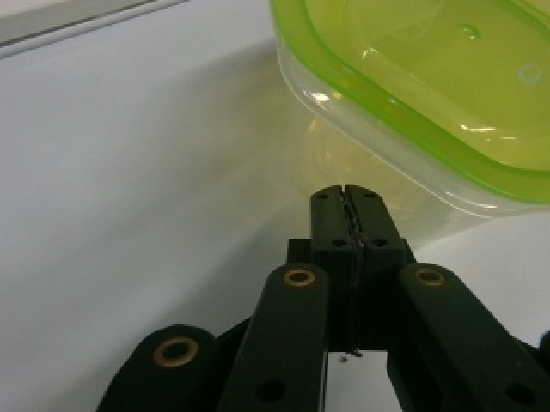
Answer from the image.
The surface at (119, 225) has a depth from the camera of 119 mm.
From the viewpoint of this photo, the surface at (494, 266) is 132 mm away.
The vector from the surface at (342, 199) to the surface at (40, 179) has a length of 94 mm.
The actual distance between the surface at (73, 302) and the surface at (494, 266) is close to 139 mm.
